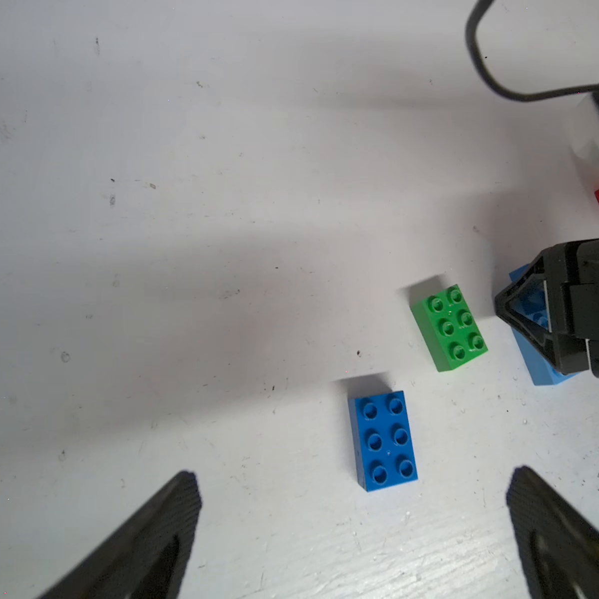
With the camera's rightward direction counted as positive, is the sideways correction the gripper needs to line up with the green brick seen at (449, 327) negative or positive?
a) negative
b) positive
b
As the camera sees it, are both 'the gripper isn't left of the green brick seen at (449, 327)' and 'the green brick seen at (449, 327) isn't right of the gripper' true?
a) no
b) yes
a
